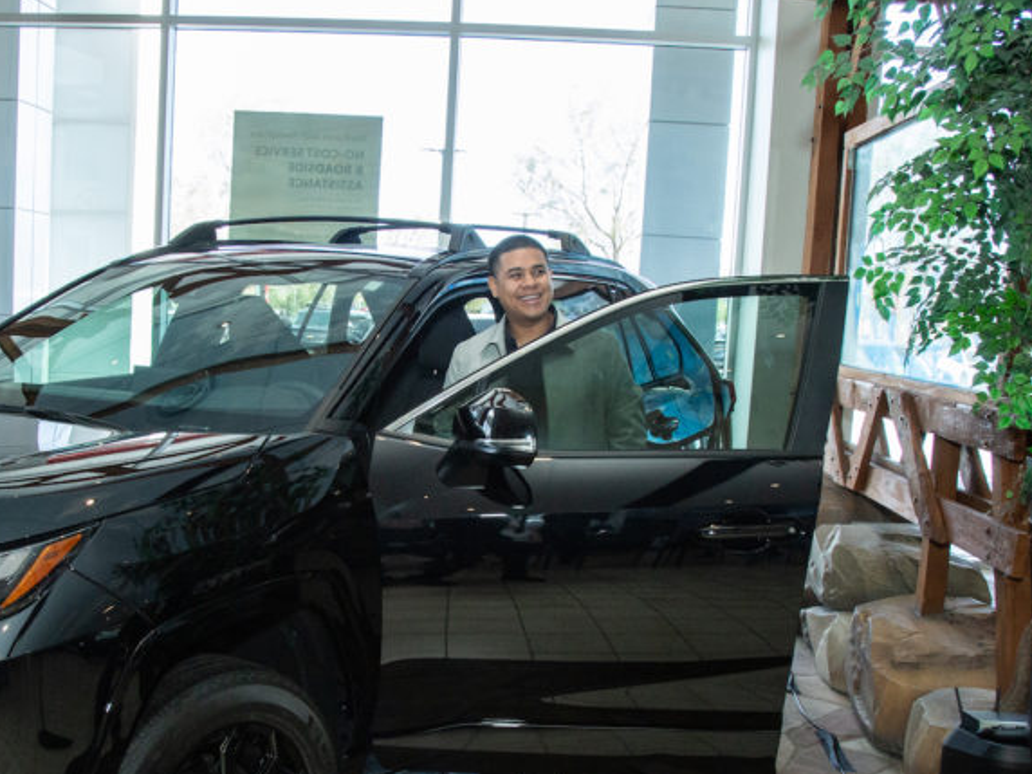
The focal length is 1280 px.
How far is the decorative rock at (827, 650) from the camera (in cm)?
509.4
